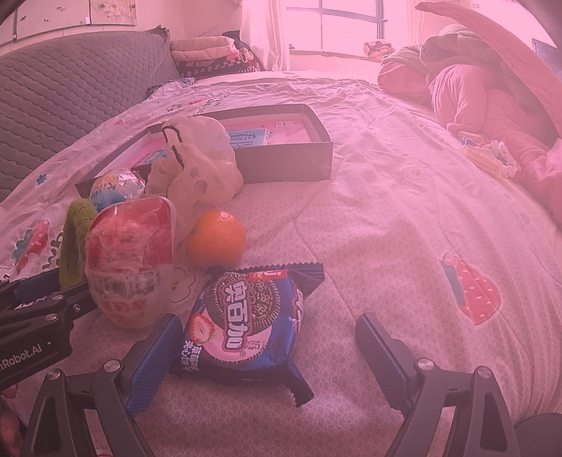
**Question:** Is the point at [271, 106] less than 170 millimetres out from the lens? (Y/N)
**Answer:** N

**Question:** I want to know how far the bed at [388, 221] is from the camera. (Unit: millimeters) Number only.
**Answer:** 161

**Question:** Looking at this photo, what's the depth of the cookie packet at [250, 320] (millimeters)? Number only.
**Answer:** 94

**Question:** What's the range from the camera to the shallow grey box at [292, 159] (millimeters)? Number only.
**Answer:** 207

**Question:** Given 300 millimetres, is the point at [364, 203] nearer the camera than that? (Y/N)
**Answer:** Y

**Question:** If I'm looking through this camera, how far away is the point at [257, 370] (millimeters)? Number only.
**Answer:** 76

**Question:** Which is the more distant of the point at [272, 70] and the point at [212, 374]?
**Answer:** point at [272, 70]

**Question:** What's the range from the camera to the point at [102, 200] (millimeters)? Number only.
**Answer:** 146

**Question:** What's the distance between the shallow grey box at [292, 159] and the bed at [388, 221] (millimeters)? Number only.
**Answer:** 100

